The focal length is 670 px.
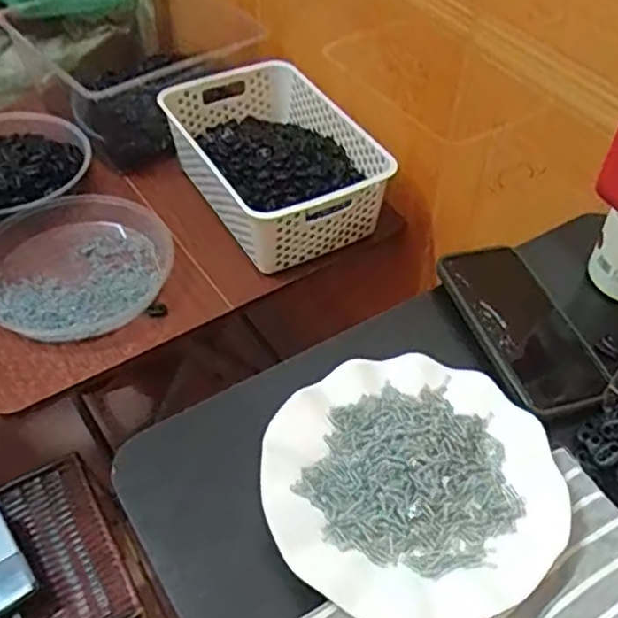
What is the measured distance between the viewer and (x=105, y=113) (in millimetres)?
1019

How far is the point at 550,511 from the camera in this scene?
406mm

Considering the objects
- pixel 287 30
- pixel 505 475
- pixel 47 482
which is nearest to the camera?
pixel 505 475

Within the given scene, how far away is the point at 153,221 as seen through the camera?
0.920 metres

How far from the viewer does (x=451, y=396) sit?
469 millimetres

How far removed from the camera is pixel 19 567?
2.582 feet

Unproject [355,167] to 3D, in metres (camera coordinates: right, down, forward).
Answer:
(0.063, -0.190, 0.911)

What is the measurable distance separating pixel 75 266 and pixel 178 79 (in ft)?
1.039

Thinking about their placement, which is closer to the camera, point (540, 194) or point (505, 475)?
point (505, 475)

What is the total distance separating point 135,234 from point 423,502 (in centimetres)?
62.7

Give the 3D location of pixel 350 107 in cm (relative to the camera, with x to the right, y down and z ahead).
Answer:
(6.3, -30.5, 102.5)

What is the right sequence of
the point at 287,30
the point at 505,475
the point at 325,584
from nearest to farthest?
the point at 325,584
the point at 505,475
the point at 287,30

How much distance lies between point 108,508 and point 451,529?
57.6 centimetres

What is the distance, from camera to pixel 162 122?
1.041 meters

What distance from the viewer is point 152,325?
81.1 cm

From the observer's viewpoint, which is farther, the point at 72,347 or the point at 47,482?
the point at 47,482

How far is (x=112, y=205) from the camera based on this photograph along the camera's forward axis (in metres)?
0.922

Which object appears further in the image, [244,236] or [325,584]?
[244,236]

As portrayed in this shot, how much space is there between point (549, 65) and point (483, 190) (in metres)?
0.169

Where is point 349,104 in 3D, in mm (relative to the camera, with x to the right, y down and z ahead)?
(61, -308, 1024)

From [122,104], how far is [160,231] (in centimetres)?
24.7

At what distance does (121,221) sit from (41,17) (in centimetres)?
58.9

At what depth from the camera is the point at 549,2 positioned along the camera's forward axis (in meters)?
0.609
